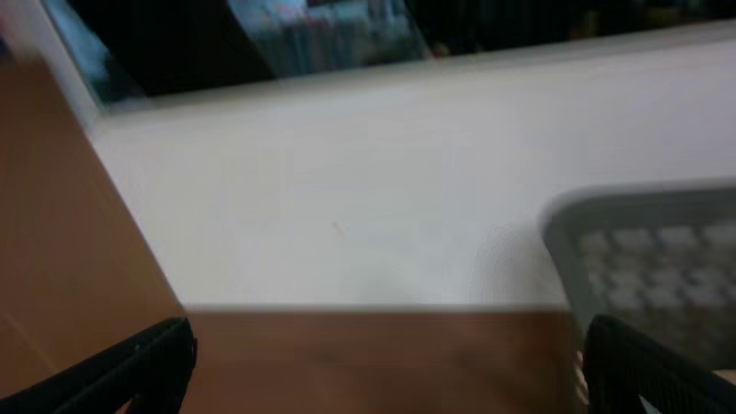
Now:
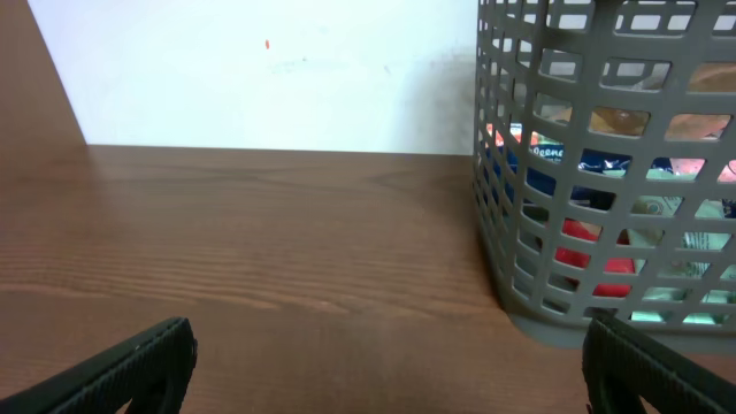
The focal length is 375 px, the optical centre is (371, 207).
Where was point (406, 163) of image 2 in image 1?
[483, 334]
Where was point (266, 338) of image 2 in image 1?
out of view
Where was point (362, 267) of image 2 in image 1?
out of view
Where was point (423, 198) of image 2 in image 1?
[509, 400]
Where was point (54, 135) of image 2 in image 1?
[153, 310]
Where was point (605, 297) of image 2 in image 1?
out of view
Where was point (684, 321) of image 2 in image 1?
out of view
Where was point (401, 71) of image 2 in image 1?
[471, 245]
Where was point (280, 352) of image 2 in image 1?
out of view
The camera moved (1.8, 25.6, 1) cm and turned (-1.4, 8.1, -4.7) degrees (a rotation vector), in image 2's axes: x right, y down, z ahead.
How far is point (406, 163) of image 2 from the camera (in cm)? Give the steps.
In image 1: (483, 334)
Lens distortion: small
With the camera's turn undone = (483, 334) rotated by (1.4, -8.1, 4.7) degrees = (417, 327)
Shift in y = 327 - 163 = 164 px
Pixels from centre = 327 - 207 = 120 px
Depth = (focal length * move down - pixels from centre * move ahead) / shift = (375 * 25.6 - 120 * 1) / 164 = (9600 - 120) / 164 = 9480 / 164 = 57.8 cm
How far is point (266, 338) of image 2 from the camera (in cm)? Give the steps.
In image 1: out of view, so can't triangulate
Estimated depth ~ 29.5 cm
